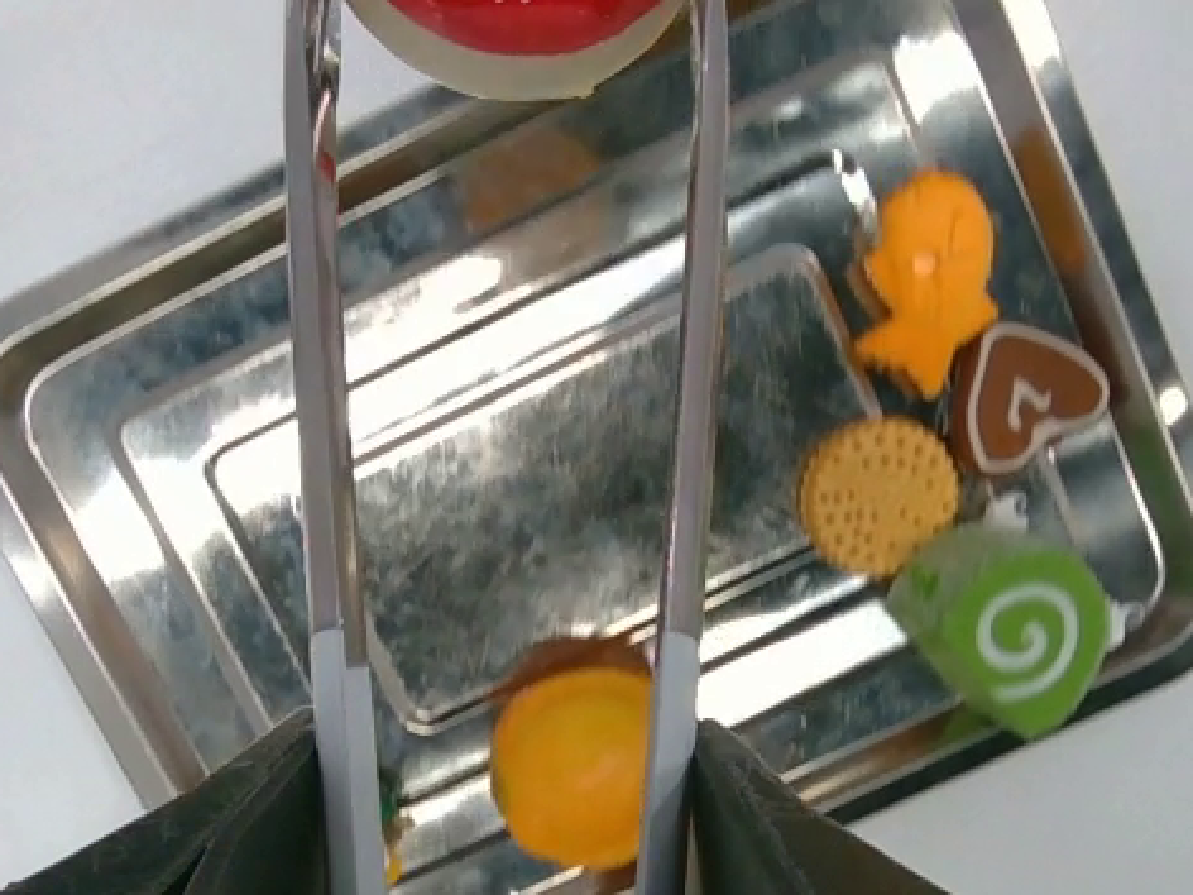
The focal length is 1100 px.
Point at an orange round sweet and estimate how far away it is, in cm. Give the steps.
Pixel: (572, 729)
Endpoints: (559, 863), (575, 671)
Size in the image = √((575 − 559)² + (863 − 671)²) = 193 px
True size ≈ 5.9 cm
Distance from the camera = focal length × true size ÷ size in the image = 1100 × 5.9 ÷ 193 = 33.6 cm
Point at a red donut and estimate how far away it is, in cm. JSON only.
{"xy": [504, 41], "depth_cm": 17.0}
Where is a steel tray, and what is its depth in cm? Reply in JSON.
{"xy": [117, 388], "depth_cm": 33.7}
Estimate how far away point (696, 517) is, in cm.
13.7
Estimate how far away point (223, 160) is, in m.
0.327
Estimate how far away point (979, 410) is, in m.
0.330
